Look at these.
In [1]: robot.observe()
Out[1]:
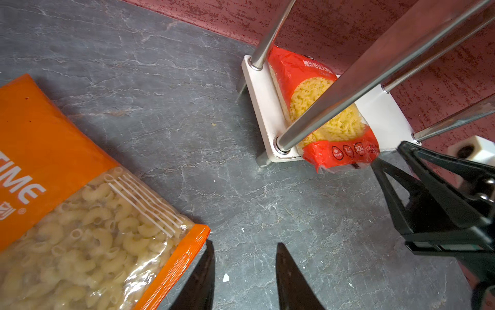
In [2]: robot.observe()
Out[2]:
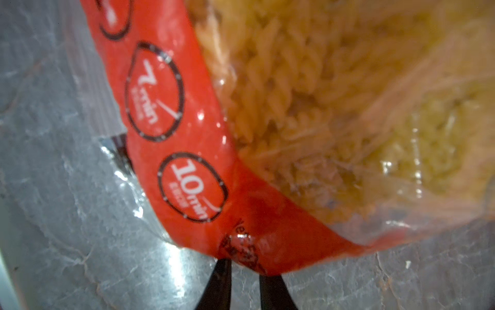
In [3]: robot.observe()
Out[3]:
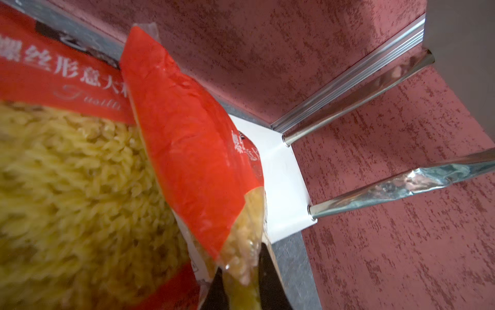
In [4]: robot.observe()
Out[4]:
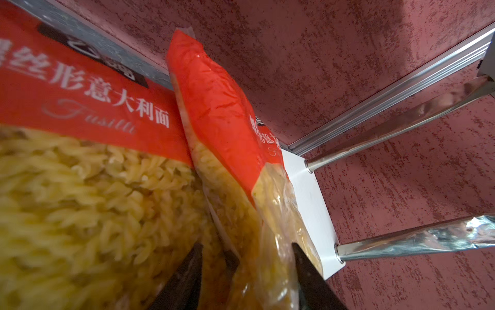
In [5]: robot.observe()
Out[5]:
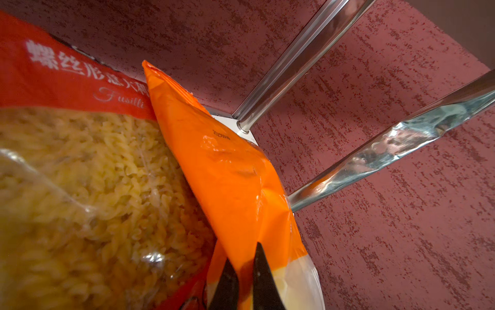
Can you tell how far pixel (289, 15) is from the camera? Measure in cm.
35.1

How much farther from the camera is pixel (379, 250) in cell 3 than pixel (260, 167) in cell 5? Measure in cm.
23.2

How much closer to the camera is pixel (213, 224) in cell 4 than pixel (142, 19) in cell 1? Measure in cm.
23.3

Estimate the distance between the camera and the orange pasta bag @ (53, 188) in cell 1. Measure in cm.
16.0

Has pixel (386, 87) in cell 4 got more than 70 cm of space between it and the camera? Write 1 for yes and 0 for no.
0

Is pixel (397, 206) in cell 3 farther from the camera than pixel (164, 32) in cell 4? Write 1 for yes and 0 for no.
1

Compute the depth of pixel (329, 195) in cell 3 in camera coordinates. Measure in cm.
46.0

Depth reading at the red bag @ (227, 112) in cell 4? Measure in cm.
10.9

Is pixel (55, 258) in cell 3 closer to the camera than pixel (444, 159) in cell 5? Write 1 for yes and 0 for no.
1

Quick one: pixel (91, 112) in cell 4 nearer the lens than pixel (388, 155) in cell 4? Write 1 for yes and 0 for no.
1

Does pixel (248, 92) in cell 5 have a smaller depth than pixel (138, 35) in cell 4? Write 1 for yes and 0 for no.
0

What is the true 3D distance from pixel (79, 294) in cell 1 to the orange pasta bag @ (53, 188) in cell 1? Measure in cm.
9.0

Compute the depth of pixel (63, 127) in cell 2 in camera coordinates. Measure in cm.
7.6

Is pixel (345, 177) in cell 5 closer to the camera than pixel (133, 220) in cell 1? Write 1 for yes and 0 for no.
0

